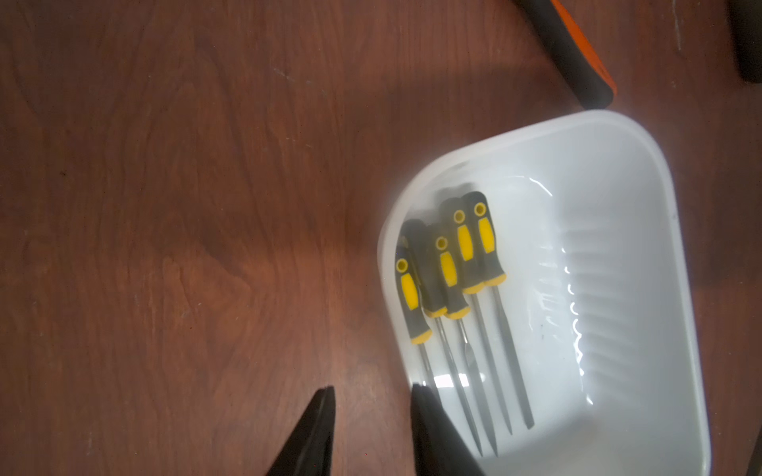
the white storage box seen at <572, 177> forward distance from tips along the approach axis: 13 cm.
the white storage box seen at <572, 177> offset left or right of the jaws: 14 cm to the right.
